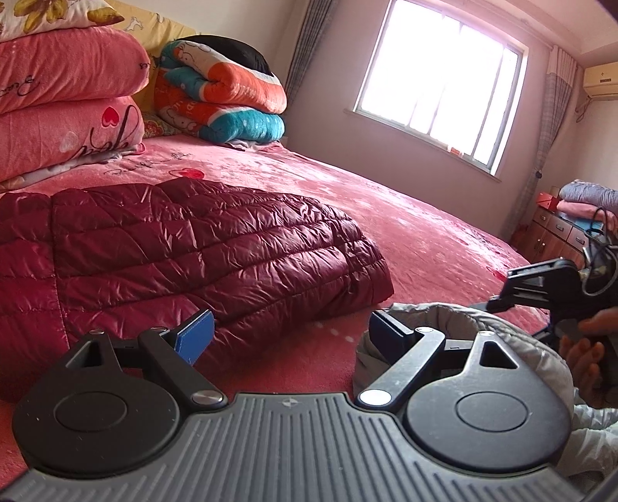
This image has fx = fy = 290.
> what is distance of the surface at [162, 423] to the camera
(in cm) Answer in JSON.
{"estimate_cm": 4.8}
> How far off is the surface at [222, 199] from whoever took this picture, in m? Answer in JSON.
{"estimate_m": 0.296}
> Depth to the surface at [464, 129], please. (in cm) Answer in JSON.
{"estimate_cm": 192.6}
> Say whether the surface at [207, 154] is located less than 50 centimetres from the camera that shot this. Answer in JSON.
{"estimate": false}
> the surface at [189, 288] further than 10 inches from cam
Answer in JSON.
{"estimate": false}
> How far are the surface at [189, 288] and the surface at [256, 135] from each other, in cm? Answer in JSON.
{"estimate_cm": 107.9}
